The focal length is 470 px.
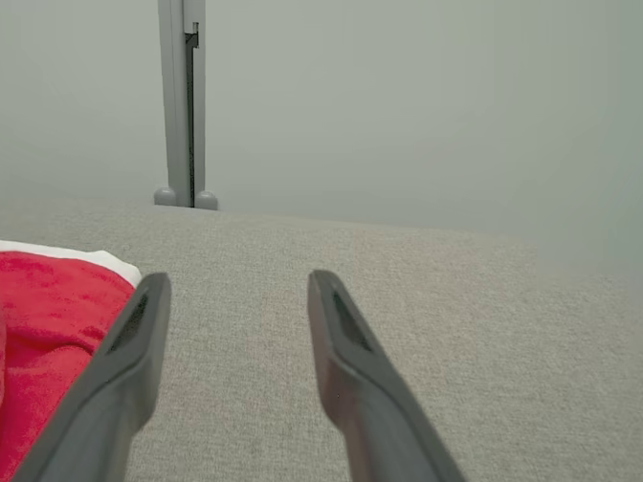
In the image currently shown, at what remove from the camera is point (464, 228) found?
33.27 inches

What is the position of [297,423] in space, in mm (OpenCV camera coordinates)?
(-13, 92, 239)

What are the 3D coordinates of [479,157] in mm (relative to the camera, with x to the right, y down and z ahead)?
(240, -129, 791)

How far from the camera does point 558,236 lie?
0.86 metres

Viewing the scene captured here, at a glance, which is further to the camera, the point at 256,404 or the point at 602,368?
the point at 602,368

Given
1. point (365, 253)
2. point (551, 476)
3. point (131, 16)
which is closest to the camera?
point (551, 476)

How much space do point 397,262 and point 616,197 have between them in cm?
58.3

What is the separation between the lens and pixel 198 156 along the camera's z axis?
0.77 metres

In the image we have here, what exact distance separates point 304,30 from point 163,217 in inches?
15.75

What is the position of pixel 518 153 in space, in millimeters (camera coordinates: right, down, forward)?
(295, -133, 790)

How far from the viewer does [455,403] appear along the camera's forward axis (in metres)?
0.27

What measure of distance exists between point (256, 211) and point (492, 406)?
0.60m

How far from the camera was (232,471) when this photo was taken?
209 mm

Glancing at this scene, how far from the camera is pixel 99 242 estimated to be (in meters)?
0.36

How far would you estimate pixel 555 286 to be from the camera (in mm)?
416

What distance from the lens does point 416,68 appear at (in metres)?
0.72

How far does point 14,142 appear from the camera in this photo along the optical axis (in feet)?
2.42

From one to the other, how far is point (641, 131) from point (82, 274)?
0.82 m

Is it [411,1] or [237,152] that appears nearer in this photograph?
[411,1]

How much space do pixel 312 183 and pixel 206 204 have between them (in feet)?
0.61

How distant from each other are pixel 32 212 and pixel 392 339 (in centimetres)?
33.5

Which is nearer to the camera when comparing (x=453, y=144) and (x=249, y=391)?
(x=249, y=391)

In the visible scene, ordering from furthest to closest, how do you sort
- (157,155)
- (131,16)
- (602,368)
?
(157,155) → (131,16) → (602,368)
